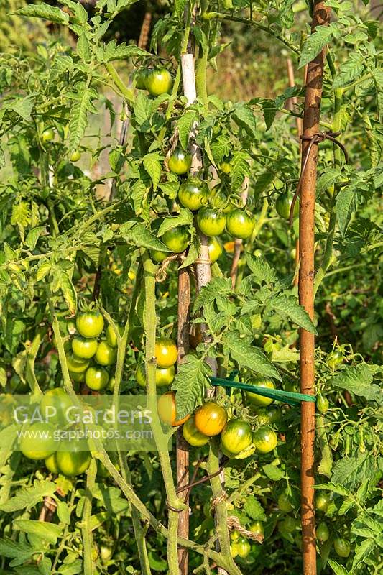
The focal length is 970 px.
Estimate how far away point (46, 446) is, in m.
1.565
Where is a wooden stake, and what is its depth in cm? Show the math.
Location: (180, 440)
Endpoints: (182, 268), (182, 574)
Apparent size = 574 - 268 = 306 px
Real size ~ 45.1 cm
Depth = focal length * real size / apparent size = 970 * 45.1 / 306 = 143.0 cm
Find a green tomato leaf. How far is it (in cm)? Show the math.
Location: (191, 384)
Endpoints: (182, 417), (197, 357)
Apparent size = sqrt((197 - 182)**2 + (417 - 357)**2) = 62 px
Real size ~ 8.1 cm
Depth = focal length * real size / apparent size = 970 * 8.1 / 62 = 126.7 cm
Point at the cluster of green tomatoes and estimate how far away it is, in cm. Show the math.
Location: (92, 351)
Endpoints: (91, 310), (93, 390)
Apparent size = sqrt((93 - 91)**2 + (390 - 310)**2) = 80 px
Real size ~ 12.7 cm
Depth = focal length * real size / apparent size = 970 * 12.7 / 80 = 154.0 cm
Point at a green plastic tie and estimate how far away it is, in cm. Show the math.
Location: (266, 392)
Endpoints: (210, 379), (315, 401)
Apparent size = sqrt((315 - 210)**2 + (401 - 379)**2) = 107 px
Real size ~ 15.0 cm
Depth = focal length * real size / apparent size = 970 * 15.0 / 107 = 136.0 cm
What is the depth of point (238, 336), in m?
1.279
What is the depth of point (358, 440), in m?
1.358
